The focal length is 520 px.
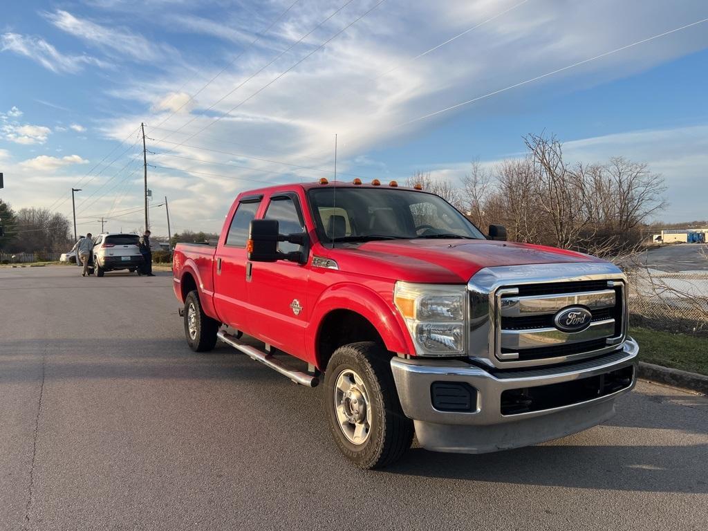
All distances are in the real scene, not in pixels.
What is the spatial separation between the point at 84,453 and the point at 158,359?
2.75 m

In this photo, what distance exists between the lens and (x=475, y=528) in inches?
107

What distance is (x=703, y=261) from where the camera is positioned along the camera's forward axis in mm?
8555

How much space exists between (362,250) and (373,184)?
1449mm

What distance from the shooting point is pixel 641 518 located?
2.80 m

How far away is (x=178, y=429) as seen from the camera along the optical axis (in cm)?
409

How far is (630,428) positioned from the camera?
13.4 feet

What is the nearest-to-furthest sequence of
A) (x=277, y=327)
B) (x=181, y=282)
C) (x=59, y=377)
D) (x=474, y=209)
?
(x=277, y=327) < (x=59, y=377) < (x=181, y=282) < (x=474, y=209)

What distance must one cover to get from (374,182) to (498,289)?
242 cm

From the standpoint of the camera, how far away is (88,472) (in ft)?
10.9

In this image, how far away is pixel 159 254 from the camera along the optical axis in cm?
3250

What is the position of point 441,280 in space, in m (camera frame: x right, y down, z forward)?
(0.50, 0.09, 2.98)

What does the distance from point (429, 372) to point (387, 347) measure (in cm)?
33

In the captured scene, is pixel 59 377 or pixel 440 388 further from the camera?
pixel 59 377

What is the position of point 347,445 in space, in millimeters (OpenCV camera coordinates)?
(-44, 1212, 3488)

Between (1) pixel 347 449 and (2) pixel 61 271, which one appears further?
(2) pixel 61 271

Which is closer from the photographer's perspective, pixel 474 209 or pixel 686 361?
pixel 686 361

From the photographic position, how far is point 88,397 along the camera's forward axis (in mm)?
4895

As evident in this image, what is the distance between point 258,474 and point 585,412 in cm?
214

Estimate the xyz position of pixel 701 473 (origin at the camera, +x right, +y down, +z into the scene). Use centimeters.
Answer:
(224, 134, 334)

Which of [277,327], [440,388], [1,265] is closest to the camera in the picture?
[440,388]

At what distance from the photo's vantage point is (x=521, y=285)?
118 inches

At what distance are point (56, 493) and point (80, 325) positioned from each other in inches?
249
